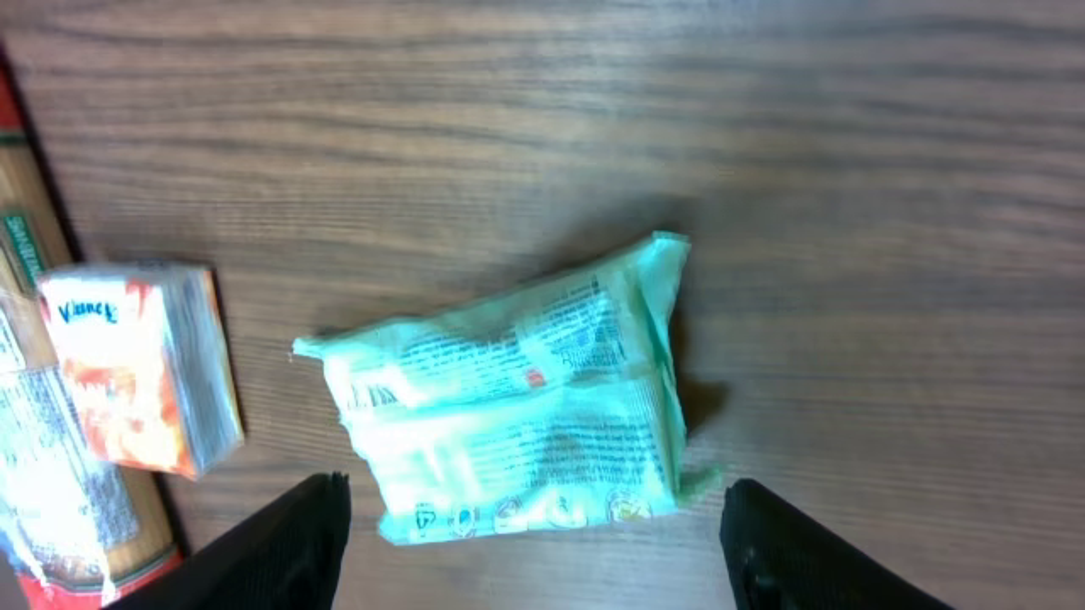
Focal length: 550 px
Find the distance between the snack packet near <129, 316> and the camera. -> Its depth is about 17.7 centimetres.
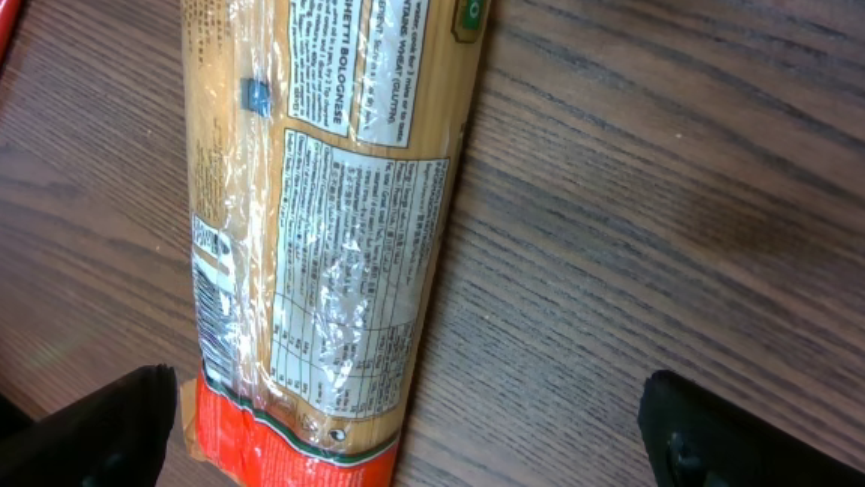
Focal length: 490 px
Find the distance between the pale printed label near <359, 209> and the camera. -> Its depth is about 11.7 centimetres.
